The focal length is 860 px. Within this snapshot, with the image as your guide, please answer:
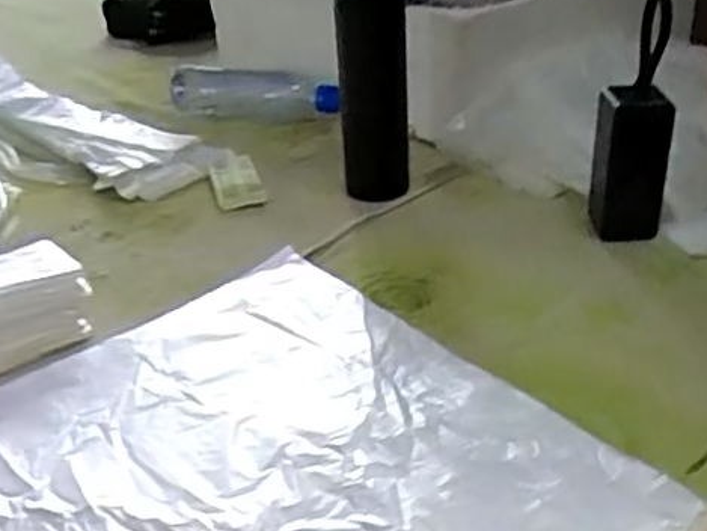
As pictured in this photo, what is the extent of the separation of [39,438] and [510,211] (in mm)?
450

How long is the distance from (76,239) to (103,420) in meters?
0.294

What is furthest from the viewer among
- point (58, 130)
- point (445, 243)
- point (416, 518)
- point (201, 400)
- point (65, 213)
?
point (58, 130)

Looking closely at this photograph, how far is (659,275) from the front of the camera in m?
0.698

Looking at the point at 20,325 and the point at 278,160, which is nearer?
the point at 20,325

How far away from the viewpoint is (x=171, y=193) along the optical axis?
2.947 feet

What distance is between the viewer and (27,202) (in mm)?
892

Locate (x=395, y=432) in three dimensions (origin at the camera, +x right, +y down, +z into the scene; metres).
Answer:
(0.027, 0.106, 0.548)

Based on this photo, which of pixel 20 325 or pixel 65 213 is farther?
pixel 65 213

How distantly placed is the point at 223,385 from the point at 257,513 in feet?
0.398

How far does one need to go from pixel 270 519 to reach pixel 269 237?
0.347 metres

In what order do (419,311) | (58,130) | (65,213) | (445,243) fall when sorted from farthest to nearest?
(58,130), (65,213), (445,243), (419,311)

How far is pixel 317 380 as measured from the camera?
1.935 feet

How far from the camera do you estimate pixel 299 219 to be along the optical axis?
808 millimetres

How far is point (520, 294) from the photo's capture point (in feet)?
2.219

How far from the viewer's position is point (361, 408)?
1.852ft

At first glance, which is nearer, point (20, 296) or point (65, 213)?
point (20, 296)

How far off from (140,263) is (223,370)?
0.205 m

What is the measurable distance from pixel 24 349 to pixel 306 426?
234 mm

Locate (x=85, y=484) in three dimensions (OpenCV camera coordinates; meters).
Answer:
(-0.158, 0.131, 0.532)

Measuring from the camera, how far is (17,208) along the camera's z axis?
2.950 feet

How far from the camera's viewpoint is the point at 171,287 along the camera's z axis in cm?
76.8

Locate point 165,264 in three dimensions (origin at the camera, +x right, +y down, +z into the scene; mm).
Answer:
(-166, -1, 786)
